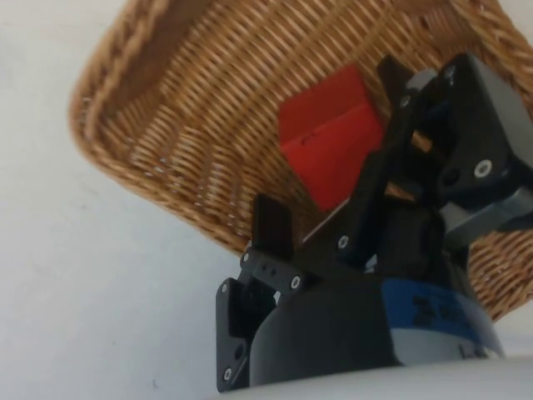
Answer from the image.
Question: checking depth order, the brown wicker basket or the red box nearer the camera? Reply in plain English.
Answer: That's the red box.

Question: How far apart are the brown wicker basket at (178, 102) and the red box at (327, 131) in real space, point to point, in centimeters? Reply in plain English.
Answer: It comes to 10.1 cm.

